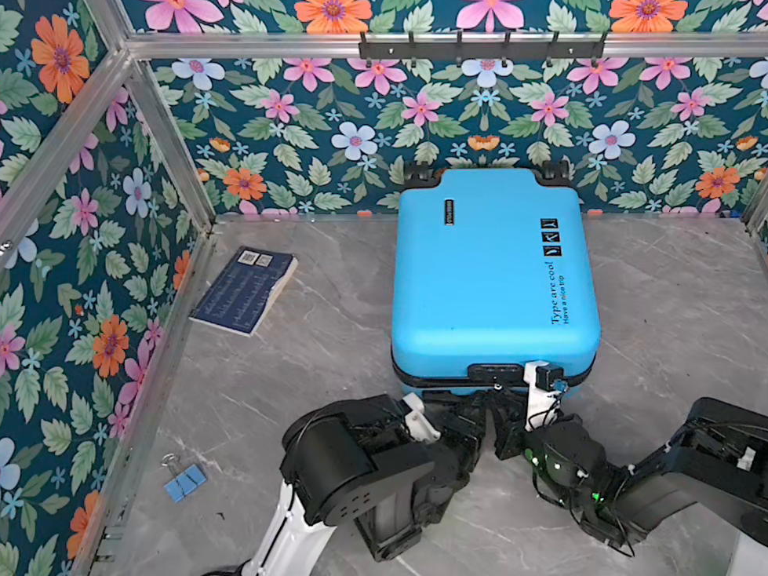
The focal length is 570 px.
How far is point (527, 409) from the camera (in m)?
0.782
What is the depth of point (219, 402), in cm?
96.3
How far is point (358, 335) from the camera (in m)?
1.044
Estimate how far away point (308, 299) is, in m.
1.100
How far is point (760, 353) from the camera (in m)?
1.019
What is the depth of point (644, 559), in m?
0.810
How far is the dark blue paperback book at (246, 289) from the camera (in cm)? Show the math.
Edges: (218, 329), (273, 249)
Real span ≈ 18.6 cm
Span in the image = √((273 − 218)² + (329 − 249)²) = 97 px
Distance = focal length × real span / span in the image = 570 × 18.6 / 97 = 109.3 cm
